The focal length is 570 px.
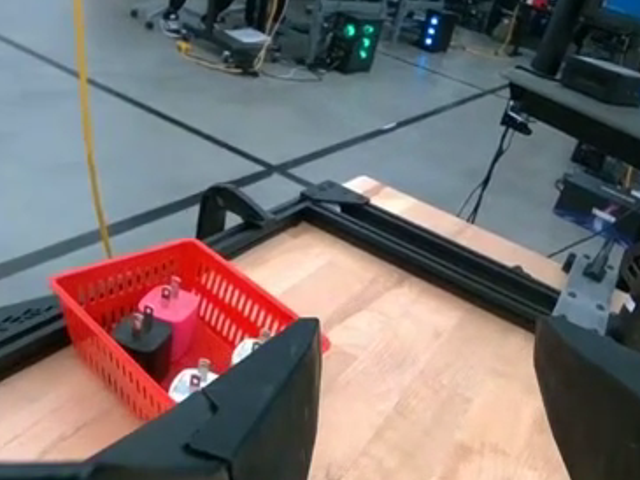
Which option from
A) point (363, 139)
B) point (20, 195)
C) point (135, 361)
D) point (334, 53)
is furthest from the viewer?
point (334, 53)

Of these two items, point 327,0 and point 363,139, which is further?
point 327,0

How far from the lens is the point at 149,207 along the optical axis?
228.9cm

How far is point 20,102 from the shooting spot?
290.9 centimetres

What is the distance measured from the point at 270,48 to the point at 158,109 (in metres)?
1.71

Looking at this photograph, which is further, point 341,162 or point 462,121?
point 462,121

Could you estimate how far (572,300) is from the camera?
55.9cm

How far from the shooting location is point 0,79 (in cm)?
310.0

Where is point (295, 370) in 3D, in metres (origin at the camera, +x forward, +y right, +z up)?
(0.085, -0.003, -0.019)

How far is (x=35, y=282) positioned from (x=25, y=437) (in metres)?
1.57

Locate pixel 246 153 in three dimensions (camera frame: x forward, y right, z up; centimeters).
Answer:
(293.2, -36.5, 44.1)

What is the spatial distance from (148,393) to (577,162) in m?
3.64

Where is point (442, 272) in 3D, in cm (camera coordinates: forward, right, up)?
(57.4, 12.6, -3.3)

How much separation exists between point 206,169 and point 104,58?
63.59 inches

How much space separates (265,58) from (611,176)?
109.29 inches

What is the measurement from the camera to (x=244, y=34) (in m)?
4.32

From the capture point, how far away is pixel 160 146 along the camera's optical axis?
2803 millimetres

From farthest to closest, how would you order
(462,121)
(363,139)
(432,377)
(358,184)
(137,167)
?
1. (462,121)
2. (363,139)
3. (137,167)
4. (358,184)
5. (432,377)

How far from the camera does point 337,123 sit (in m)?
3.64

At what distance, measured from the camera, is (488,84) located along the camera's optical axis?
5.11m

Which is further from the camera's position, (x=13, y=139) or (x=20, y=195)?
(x=13, y=139)

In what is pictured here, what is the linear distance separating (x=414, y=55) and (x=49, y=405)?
5.59 metres

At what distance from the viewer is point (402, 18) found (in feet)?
17.81
